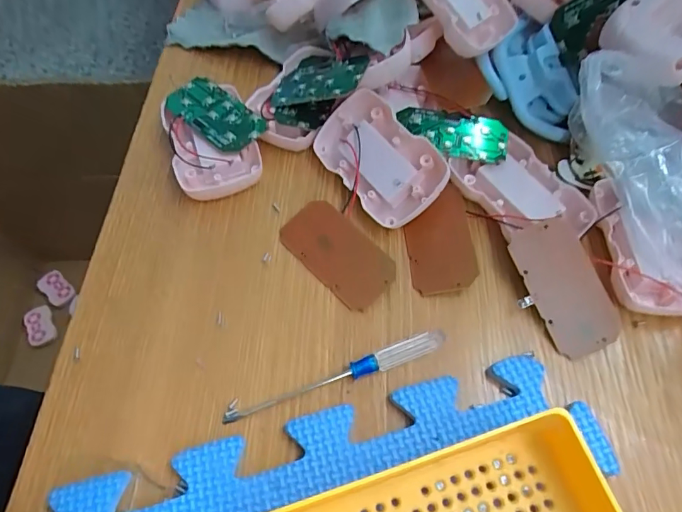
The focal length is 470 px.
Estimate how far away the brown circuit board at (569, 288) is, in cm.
26.3
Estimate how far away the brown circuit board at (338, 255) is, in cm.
27.9
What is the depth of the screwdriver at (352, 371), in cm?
24.3
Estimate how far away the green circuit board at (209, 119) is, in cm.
31.4
